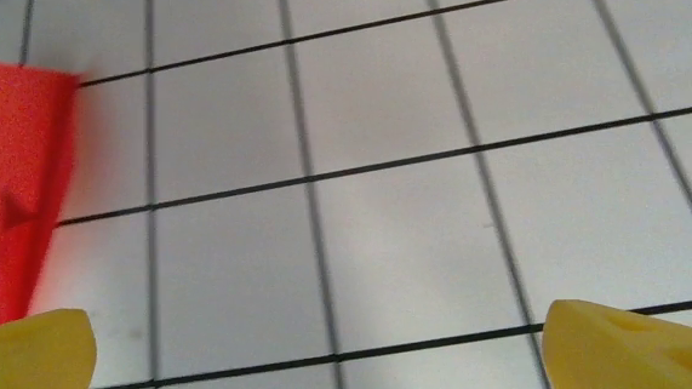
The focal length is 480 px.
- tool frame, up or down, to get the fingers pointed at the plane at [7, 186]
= down
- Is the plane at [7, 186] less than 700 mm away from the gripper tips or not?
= yes
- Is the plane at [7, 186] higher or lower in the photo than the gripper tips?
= higher
